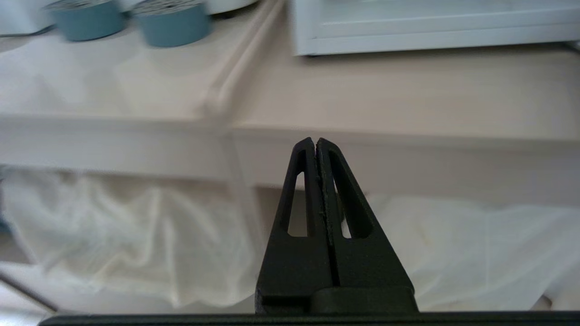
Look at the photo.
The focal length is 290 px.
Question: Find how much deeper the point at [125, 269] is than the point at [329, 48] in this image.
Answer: 35.5 centimeters.

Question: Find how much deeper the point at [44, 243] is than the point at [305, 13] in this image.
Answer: 41.0 centimeters.

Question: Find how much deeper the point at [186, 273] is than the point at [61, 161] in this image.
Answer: 26.5 centimeters.

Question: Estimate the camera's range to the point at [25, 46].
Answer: 51.8 centimeters.

